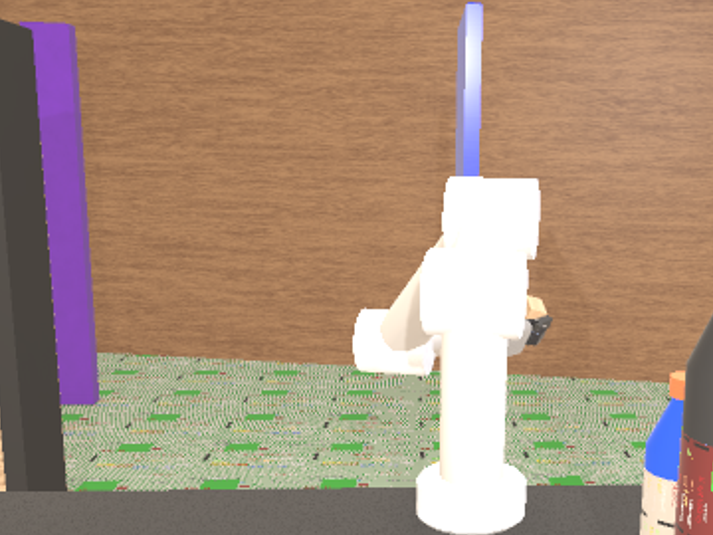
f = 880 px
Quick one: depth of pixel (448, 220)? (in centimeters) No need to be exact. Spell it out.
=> seventy-four centimetres
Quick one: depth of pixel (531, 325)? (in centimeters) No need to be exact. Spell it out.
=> one hundred nine centimetres
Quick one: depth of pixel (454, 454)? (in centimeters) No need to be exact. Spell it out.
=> sixty-nine centimetres
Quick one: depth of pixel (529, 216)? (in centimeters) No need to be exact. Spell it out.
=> seventy-two centimetres
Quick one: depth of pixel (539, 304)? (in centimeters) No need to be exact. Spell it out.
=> one hundred fourteen centimetres
